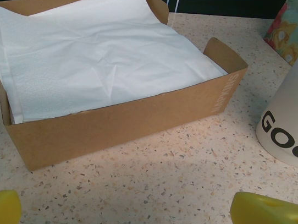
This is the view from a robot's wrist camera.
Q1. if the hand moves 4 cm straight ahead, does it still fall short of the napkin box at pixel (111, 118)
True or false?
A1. True

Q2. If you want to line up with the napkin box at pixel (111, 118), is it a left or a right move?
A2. left

